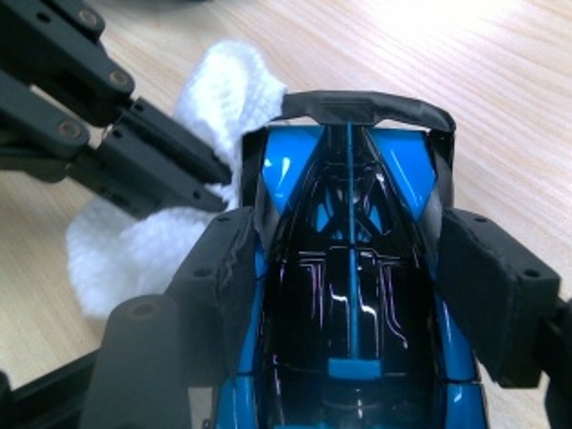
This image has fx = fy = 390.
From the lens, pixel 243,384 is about 8.7 cm away.
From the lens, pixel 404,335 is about 8.8 cm away.
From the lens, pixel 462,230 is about 7.9 cm away.
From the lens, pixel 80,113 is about 12.8 cm away.
